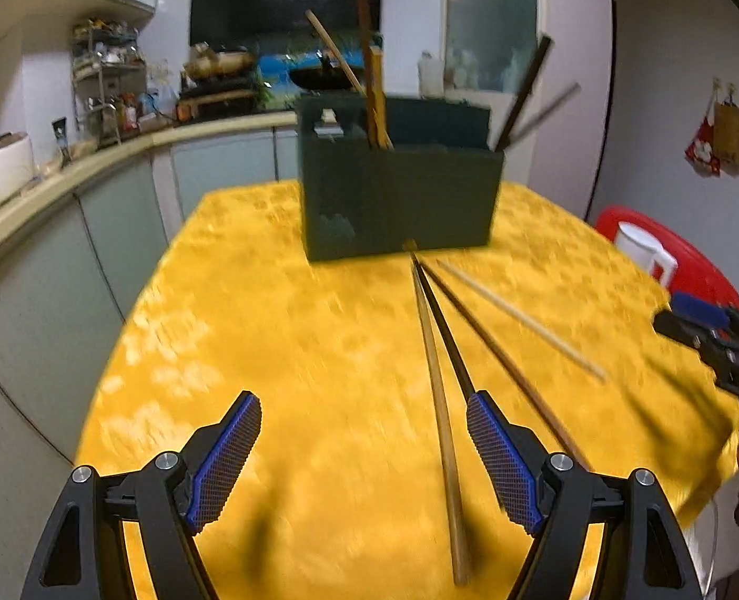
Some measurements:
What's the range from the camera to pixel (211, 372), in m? I'd say 0.198 m.
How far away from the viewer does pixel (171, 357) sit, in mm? Approximately 206 mm.
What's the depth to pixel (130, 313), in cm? Approximately 74.2 cm.
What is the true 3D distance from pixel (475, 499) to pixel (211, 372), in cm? roughly 18.2 cm
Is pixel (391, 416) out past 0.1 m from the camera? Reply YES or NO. YES
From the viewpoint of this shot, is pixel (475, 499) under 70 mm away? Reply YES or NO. NO
